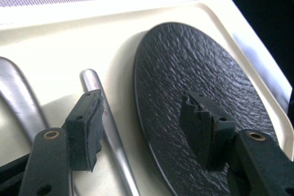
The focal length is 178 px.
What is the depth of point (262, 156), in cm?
5.7
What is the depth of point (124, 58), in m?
0.160
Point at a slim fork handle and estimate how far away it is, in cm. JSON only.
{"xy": [110, 135], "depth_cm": 12.3}
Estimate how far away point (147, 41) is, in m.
0.163
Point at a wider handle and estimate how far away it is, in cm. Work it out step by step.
Location: (14, 94)
Edges: (6, 103), (29, 87)
Span in the image = sqrt((29 - 6)^2 + (103 - 87)^2) = 28 px
Physical span: about 1.5 cm
Distance from the camera = focal length * physical span / span in the image = 178 * 1.5 / 28 = 9.5 cm
